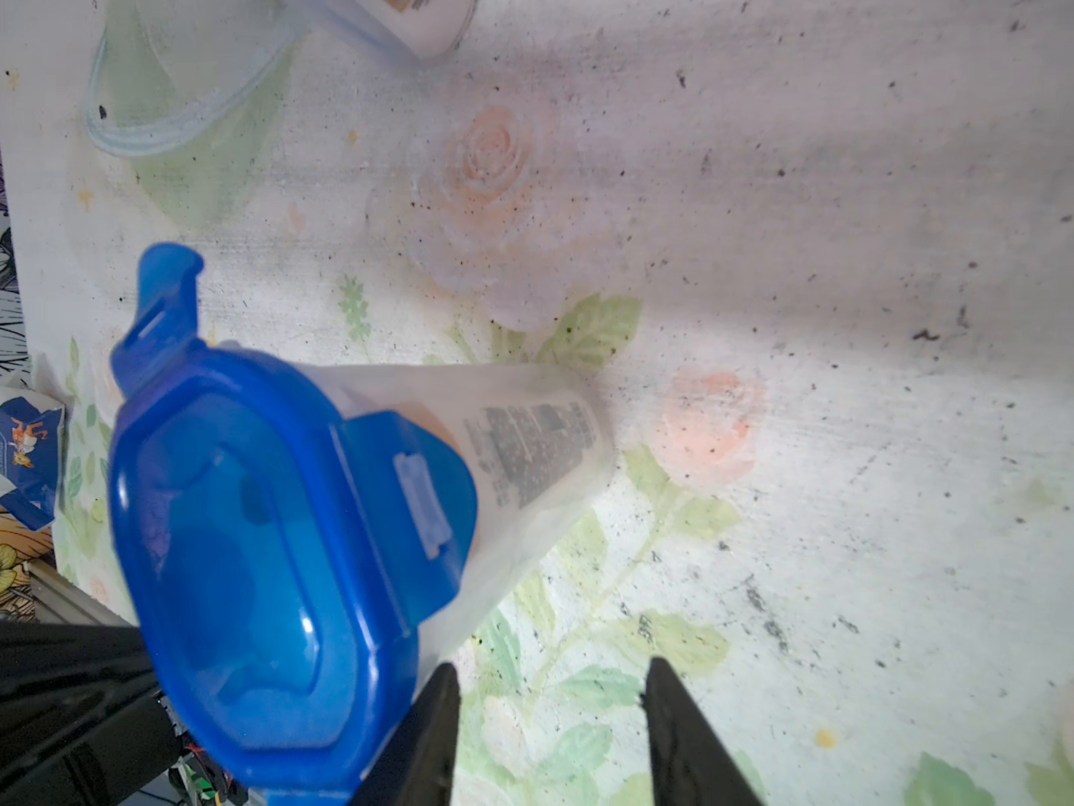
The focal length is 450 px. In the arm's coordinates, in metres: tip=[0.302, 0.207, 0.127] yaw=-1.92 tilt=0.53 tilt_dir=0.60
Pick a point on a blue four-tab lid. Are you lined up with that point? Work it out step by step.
Blue four-tab lid: at (295, 522)
Where the gripper would land: (669, 500)
Offset right in the picture: about -0.033 m
Offset up in the picture: about 0.037 m (as if seen from straight overhead; perspective puts the point's pixel below the landing spot)
Picture right, in the arm's axes = (cos(yaw), sin(yaw)) = (cos(-1.92), sin(-1.92)) = (-0.342, -0.940)
Picture up, in the arm's axes = (-sin(yaw), cos(yaw)) = (0.940, -0.342)
Move = offset right * picture right + offset up * picture up = -0.033 * (-0.342, -0.940) + 0.037 * (0.940, -0.342) = (0.046, 0.018) m
Goal = tip + move = (0.302, 0.207) + (0.046, 0.018) = (0.348, 0.225) m
Length of the move = sqrt(0.046^2 + 0.018^2) = 0.049 m
Lined up (within 0.02 m)? 0.049 >= 0.02, so no
